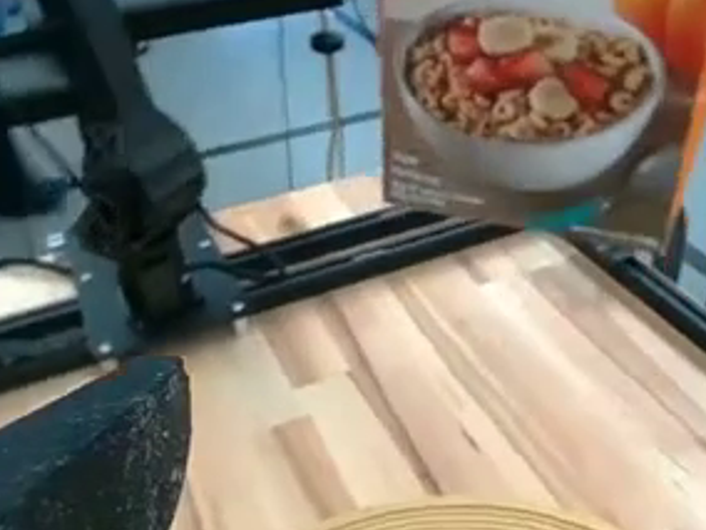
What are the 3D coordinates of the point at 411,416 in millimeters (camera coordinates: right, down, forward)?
(43, 109, 581)

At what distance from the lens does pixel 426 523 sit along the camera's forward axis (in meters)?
0.505

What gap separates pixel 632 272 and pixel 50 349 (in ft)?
1.579

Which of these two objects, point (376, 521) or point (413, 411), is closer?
point (376, 521)

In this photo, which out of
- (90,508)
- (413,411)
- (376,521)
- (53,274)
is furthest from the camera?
(53,274)

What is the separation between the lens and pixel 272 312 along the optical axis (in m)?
0.698

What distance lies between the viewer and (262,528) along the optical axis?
514mm

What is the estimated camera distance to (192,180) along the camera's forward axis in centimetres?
62.2

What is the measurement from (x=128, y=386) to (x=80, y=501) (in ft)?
0.059

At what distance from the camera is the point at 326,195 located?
849 millimetres

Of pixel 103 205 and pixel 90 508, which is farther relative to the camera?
pixel 103 205

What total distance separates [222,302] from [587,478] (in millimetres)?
319

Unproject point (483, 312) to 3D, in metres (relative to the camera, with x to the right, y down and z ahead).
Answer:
(0.111, 0.039, 0.675)

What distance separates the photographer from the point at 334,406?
598 millimetres

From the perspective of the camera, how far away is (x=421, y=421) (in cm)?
57.8

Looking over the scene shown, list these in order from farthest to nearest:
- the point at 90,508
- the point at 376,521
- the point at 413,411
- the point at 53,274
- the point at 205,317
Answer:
the point at 53,274
the point at 205,317
the point at 413,411
the point at 376,521
the point at 90,508

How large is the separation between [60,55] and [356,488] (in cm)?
36.1

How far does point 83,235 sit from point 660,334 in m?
0.462

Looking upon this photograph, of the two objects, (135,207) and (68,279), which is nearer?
(135,207)

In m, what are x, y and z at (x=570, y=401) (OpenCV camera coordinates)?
(0.159, 0.099, 0.579)

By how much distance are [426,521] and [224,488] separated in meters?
0.136

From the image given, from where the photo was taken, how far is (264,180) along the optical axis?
262.3 cm

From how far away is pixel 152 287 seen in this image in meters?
0.649
